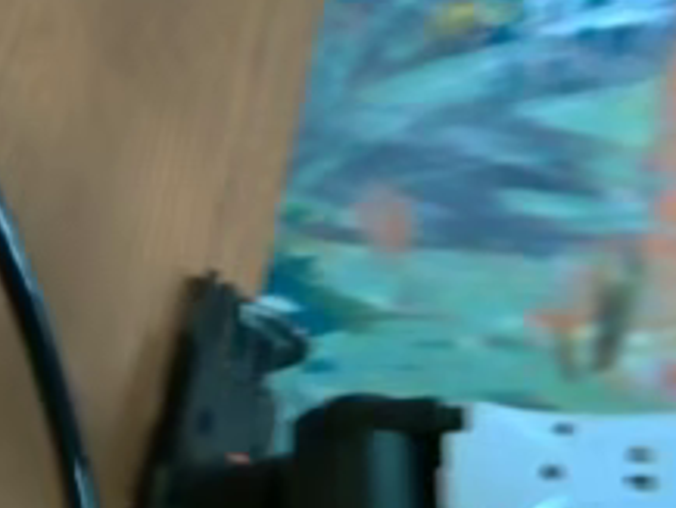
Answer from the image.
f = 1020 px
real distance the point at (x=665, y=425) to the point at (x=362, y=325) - 0.991 meters
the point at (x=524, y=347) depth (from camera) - 1.341 meters
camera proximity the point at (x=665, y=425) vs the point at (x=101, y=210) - the point at (x=665, y=425)
